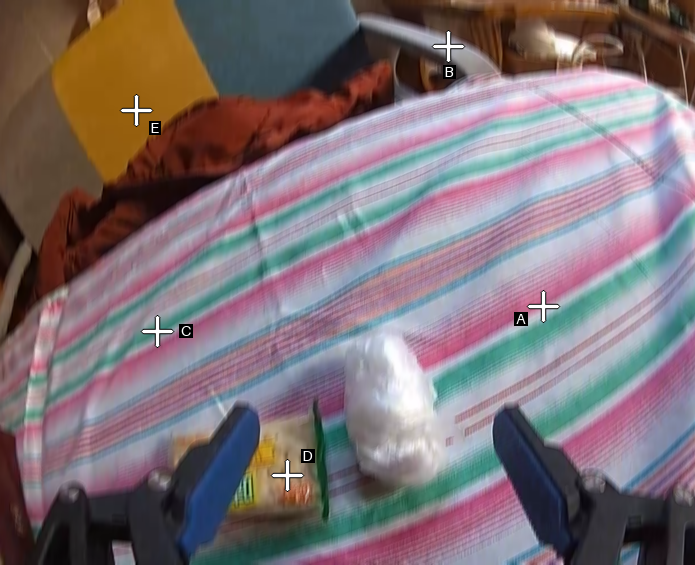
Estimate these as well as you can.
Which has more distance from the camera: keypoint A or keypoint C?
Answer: keypoint C
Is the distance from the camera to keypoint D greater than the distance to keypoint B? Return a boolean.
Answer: false
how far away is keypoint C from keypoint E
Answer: 731mm
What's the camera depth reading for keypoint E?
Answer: 673mm
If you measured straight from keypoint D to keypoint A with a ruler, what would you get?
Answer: 165mm
